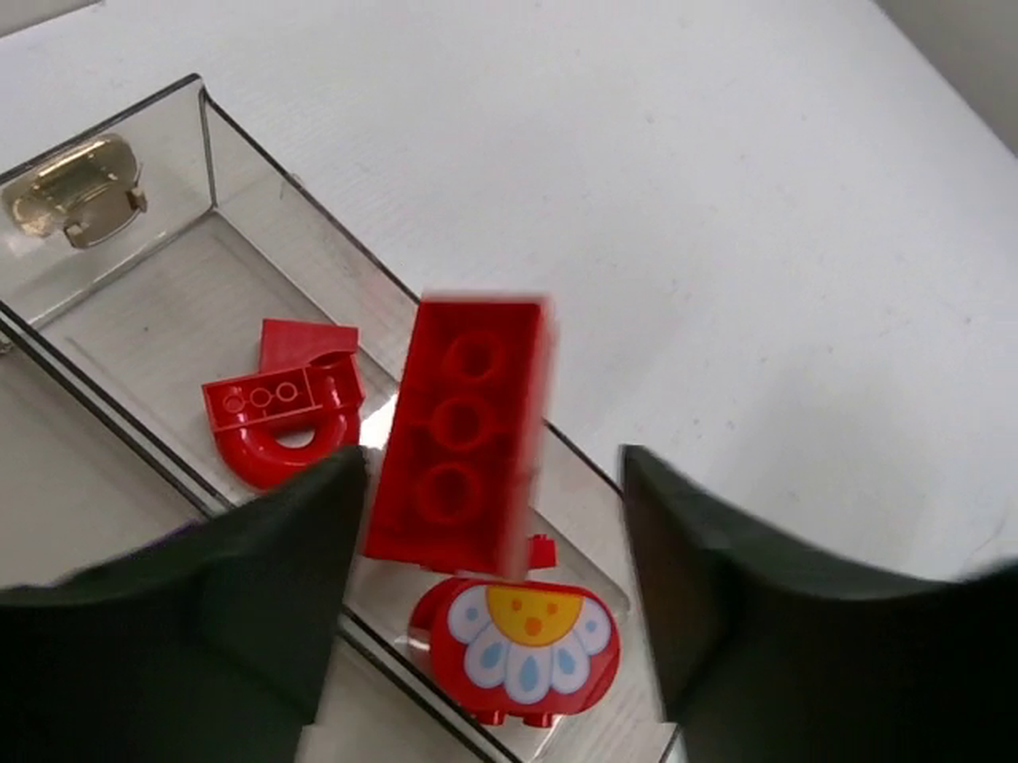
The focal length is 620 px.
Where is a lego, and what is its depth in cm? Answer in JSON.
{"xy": [450, 512], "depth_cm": 13.0}
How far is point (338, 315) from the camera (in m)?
0.23
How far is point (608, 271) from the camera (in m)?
0.29
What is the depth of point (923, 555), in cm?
30.9
